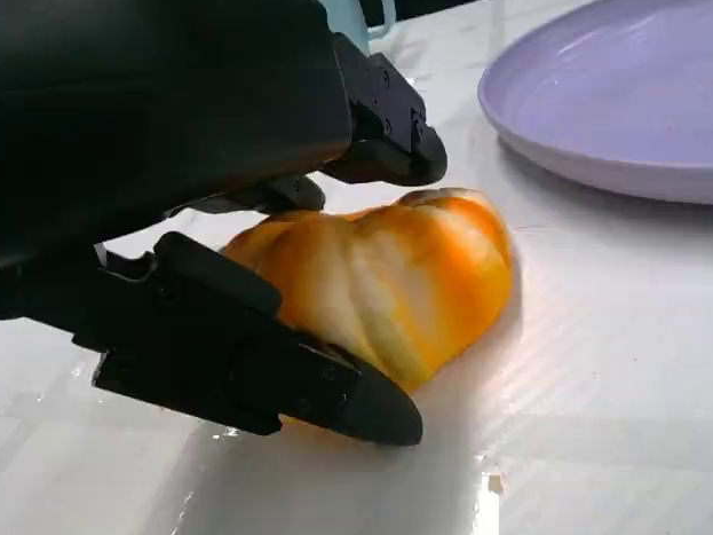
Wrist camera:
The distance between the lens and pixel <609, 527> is 0.09 m.
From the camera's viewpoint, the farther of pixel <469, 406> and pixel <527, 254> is pixel <527, 254>.
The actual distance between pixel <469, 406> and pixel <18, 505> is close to 0.16 m.
